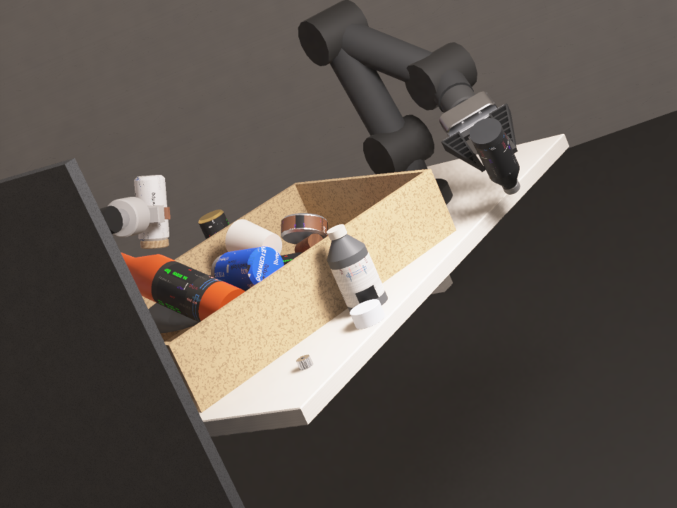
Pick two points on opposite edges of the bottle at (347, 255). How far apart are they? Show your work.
Actual size ≈ 13.0 cm
Edges: (334, 226), (367, 300)
Size in pixels = √((367 − 334)² + (300 − 226)²) = 81 px
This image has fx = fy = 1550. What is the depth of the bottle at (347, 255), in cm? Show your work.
Depth = focal length × actual size / size in pixels = 1550 × 13.0 / 81 = 248.8 cm
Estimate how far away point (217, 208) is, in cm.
615.7
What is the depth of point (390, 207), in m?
2.611
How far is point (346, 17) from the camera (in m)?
2.824
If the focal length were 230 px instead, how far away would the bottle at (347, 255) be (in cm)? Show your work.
Depth = focal length × actual size / size in pixels = 230 × 13.0 / 81 = 36.9 cm
